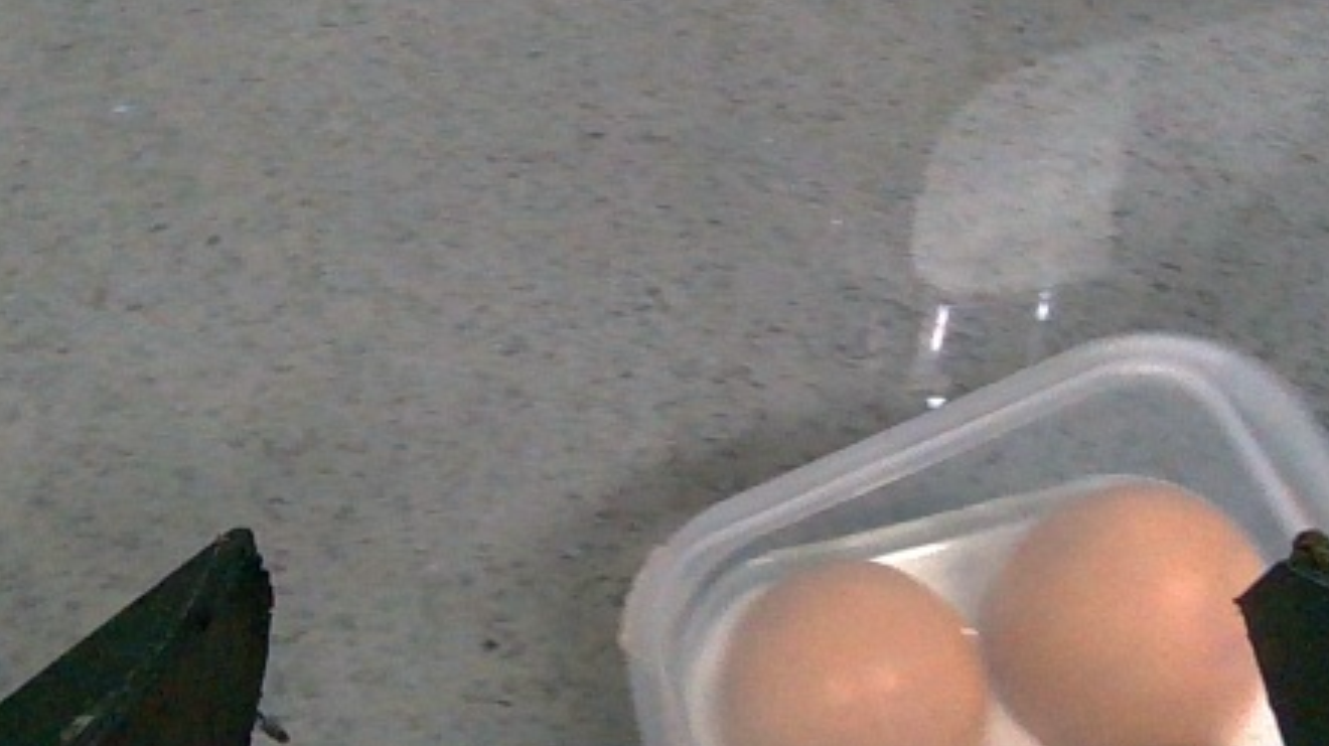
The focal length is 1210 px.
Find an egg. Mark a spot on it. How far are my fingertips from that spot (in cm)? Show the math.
Where the fingertips would meet: at (755, 576), depth ≈ 10.2 cm
Egg: at (850, 714), depth ≈ 16.6 cm
Ahead = object depth - fingertip depth = 16.6 - 10.2 = 6.4 cm
Right of the fingertips ≈ 1.9 cm
Down from the fingertips ≈ 3.3 cm
Distance = √(ahead² + right² + down²) = √(6.4² + 1.9² + 3.3²) = 7.4 cm
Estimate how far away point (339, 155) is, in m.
0.320
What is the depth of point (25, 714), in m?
0.075
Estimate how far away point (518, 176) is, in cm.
31.2
